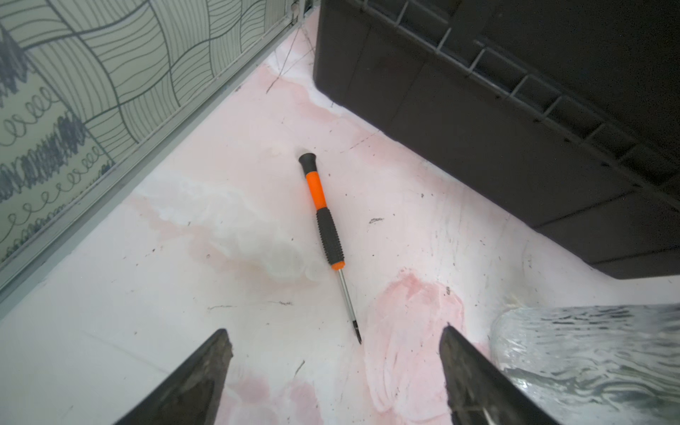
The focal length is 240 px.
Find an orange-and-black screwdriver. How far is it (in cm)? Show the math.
Location: (325, 221)
Opposite edges: (305, 153), (359, 342)
Span in pixels = √((359 − 305)² + (342 − 153)²) = 197 px
Actual span ≈ 14.5 cm
Distance = focal length × actual span / span in pixels = 240 × 14.5 / 197 = 17.7 cm
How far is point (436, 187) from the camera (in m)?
0.249
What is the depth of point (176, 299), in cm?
15.4
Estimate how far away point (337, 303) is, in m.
0.177
